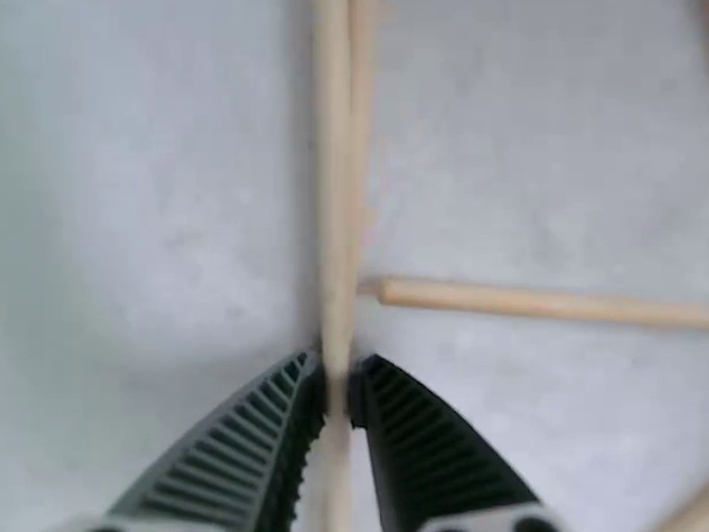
How far is pixel (380,161) from where the picture was taken? Reply in plain English.

The camera is 104 mm from pixel (380,161).

Pixel (622,522) further away than pixel (252,82)? Return a boolean.

True

What's the camera's distance to pixel (146,202)? Reply in plain English.

Depth: 106 mm.

How far into the scene is pixel (274,64), counting from the camera? Reply in plain English.

Around 95 mm.

Where along the depth axis is pixel (384,265), counting from the camera? Reply in plain English.

Close to 115 mm.

What's the range from the camera to pixel (484,265)? Reply in plain English.

About 115 mm from the camera.

Please give distance of pixel (622,522) from pixel (252,82). Reply in plain English.

My estimate is 155 mm.

